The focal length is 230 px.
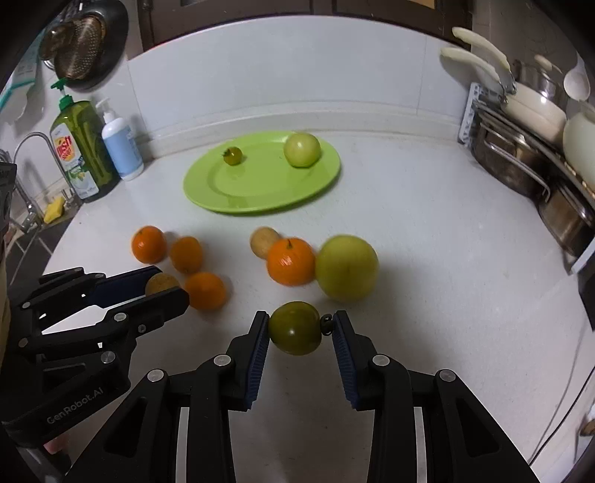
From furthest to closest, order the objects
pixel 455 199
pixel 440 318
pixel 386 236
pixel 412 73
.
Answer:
pixel 412 73 > pixel 455 199 > pixel 386 236 > pixel 440 318

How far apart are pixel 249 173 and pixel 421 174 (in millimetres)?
261

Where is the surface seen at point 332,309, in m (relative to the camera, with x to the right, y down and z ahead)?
(0.025, 0.043, 0.179)

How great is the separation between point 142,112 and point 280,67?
0.30 m

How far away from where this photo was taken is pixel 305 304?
0.379 feet

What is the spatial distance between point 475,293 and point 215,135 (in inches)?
19.42

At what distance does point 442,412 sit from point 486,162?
19.43 inches

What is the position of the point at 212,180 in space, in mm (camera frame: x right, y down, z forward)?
(-126, -108, 298)

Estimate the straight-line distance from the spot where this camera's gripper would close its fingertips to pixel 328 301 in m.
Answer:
0.06

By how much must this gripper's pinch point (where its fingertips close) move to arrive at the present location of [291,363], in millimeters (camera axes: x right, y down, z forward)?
(-8, 42, 24)

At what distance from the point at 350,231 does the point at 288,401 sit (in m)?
0.17

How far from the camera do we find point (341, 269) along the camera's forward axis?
15.4cm

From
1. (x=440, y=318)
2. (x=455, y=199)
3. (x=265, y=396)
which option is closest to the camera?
(x=265, y=396)

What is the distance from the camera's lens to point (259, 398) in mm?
136

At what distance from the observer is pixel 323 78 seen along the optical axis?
1.092 feet

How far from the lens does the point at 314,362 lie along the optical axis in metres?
0.15

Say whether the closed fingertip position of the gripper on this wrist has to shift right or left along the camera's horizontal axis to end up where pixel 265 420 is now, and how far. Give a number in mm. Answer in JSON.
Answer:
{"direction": "left", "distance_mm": 25}

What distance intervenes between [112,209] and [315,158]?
0.36m

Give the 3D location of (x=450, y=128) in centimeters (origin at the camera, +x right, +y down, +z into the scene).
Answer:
(35.2, -29.8, 39.1)

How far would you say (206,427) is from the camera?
0.04 metres

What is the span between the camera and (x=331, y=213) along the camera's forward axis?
25.1 cm

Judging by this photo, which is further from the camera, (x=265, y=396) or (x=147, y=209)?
(x=147, y=209)

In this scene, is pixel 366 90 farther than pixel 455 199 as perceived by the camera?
Yes

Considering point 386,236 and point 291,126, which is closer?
point 386,236

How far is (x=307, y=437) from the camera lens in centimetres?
11.7

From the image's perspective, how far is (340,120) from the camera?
393 mm

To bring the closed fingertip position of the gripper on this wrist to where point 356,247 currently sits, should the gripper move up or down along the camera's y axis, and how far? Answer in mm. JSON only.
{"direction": "up", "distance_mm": 42}
